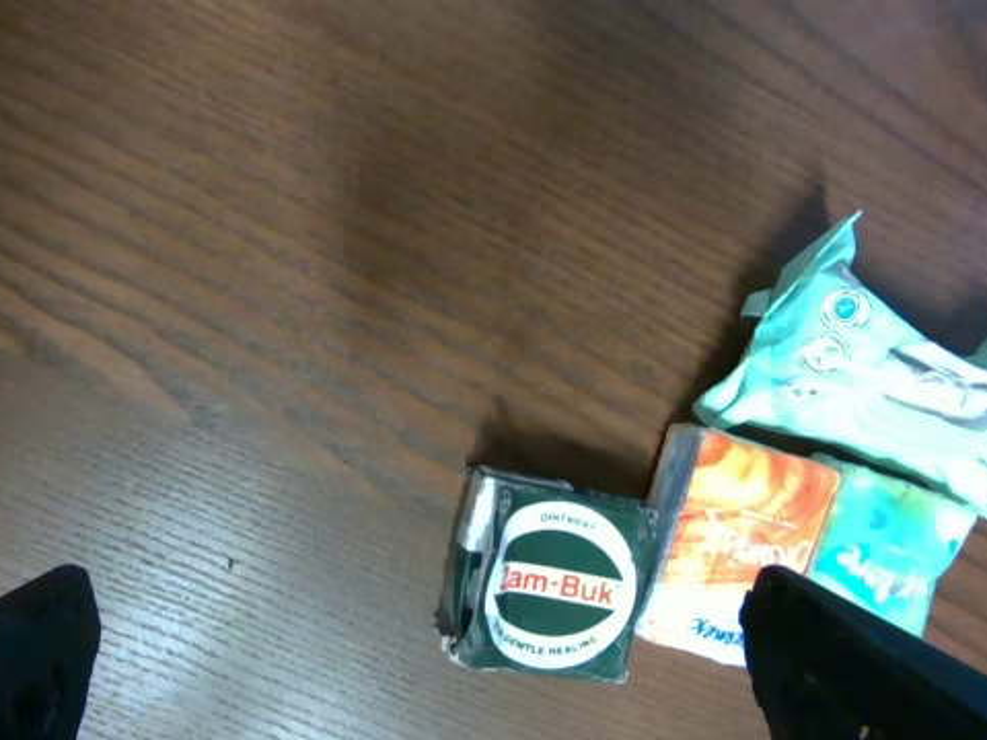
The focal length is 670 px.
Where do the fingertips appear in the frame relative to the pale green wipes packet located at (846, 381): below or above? Below.
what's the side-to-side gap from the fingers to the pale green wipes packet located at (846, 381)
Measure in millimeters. Right: 139 millimeters.
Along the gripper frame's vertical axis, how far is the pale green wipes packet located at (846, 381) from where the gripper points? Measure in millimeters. Down: 24 millimeters.
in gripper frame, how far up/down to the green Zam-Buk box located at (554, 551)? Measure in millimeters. Down: 74 millimeters.
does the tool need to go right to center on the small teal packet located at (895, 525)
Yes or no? Yes.
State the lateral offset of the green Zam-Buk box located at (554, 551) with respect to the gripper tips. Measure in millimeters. Right: 46 millimeters.
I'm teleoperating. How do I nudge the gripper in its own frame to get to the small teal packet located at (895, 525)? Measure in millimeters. Right: 160 millimeters, down: 70 millimeters, forward: 104 millimeters.
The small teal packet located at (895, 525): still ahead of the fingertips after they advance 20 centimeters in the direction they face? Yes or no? No.
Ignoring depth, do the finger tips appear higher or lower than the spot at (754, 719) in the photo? Higher.
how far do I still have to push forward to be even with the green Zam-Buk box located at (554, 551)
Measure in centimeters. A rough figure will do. About 10 centimeters.
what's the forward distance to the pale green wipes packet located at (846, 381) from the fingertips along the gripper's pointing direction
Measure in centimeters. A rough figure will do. About 12 centimeters.
